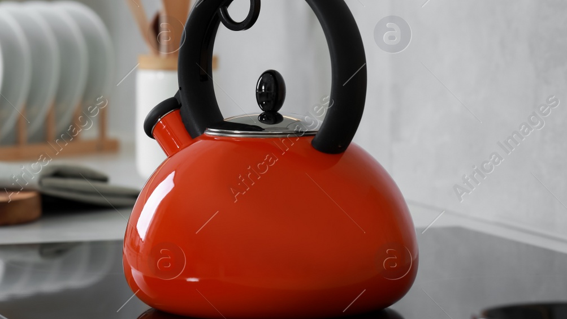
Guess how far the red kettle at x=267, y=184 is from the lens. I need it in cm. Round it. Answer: It's about 104 cm away.
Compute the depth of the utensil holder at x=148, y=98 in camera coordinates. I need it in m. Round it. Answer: The depth is 1.75 m.
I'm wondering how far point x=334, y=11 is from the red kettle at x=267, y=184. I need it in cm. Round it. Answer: My estimate is 12 cm.
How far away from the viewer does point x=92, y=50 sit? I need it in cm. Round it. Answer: 211 cm.
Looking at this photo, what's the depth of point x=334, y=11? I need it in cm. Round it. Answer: Depth: 104 cm.
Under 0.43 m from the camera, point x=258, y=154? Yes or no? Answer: no
